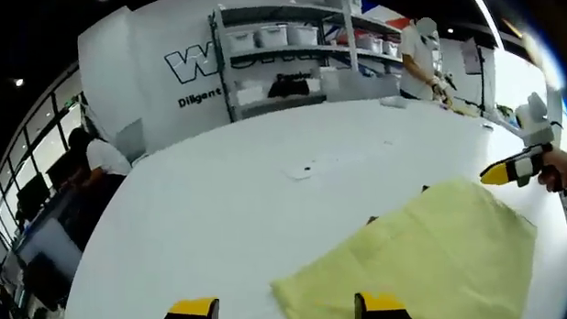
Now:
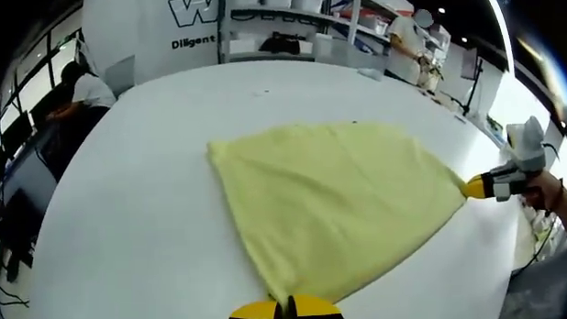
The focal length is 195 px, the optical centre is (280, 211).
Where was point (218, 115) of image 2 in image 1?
[251, 234]
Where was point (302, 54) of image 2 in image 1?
[312, 93]
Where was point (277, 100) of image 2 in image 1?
[327, 184]
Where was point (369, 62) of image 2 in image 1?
[379, 87]
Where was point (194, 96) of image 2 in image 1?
[207, 185]
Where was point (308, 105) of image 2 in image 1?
[371, 187]
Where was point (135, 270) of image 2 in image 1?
out of view
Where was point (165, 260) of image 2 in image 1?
out of view
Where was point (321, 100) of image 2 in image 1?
[379, 169]
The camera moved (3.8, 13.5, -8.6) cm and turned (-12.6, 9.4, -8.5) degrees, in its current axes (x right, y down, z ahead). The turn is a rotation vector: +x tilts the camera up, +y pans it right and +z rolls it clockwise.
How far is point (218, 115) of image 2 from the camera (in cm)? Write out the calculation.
Match in image 1: (251, 234)
Lens distortion: too large to triangulate
Estimated depth: about 29.6 cm
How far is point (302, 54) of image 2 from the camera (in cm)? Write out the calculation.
Match in image 1: (312, 93)
Lens distortion: too large to triangulate
Estimated depth: about 164.4 cm
